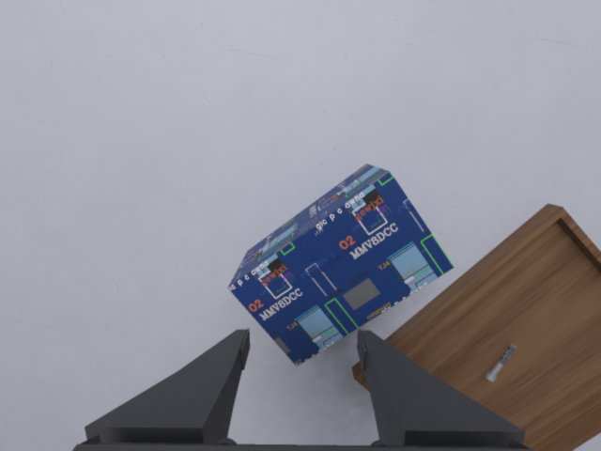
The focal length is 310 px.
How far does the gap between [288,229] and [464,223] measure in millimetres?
160

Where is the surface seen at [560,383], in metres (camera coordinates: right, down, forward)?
(0.264, 0.161, 0.317)

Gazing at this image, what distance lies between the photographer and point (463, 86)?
0.25 m

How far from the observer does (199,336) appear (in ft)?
1.03

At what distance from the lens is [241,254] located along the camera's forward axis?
0.29 m

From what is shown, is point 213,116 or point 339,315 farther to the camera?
point 213,116

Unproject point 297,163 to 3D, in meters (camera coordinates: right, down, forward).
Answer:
(-0.003, -0.054, 0.267)

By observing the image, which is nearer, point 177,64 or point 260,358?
point 177,64

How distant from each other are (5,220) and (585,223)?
524 mm

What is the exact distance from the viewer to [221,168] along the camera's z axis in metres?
0.27

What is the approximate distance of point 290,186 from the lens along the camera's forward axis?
273mm

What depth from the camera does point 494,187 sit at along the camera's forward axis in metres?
0.27

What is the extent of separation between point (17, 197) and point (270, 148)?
23.3 cm

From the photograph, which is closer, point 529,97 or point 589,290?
point 529,97

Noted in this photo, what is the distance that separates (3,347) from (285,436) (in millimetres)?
310

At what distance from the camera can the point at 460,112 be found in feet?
0.84

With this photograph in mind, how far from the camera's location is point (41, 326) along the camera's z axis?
31.3cm
